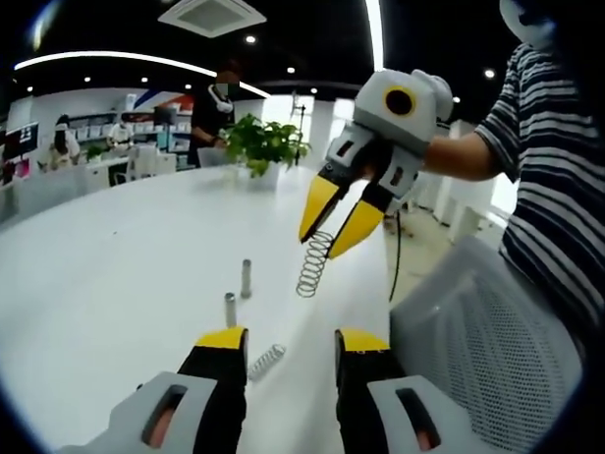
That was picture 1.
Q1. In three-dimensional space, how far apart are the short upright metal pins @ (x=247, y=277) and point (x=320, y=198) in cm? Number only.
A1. 17.4

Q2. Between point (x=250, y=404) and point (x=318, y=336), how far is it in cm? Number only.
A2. 11.9

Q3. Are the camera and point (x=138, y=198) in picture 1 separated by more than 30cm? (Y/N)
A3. Y

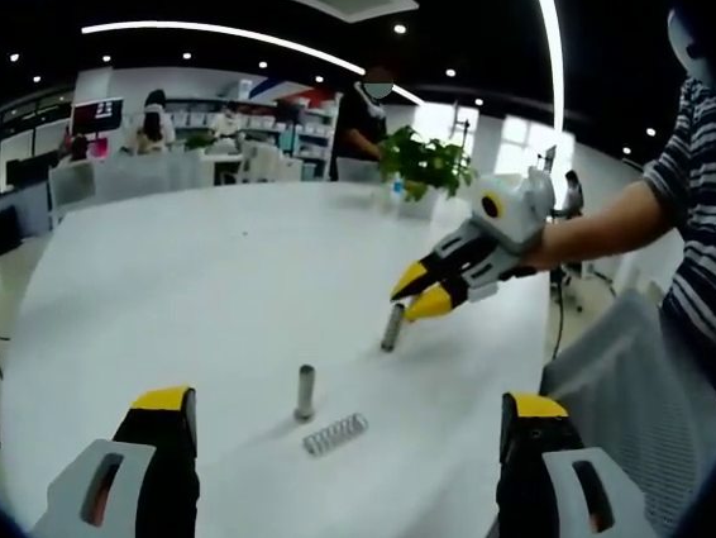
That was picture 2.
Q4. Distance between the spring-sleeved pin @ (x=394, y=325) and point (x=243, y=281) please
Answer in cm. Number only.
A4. 22.9

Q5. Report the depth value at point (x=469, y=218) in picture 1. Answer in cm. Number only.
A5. 257.9

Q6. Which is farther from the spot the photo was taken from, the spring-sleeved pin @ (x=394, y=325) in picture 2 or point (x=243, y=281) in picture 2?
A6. point (x=243, y=281) in picture 2

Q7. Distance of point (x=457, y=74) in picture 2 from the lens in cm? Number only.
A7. 356.6

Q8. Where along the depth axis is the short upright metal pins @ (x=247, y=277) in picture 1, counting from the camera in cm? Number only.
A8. 26.7

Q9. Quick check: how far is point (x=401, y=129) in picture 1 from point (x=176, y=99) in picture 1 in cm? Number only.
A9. 560.7

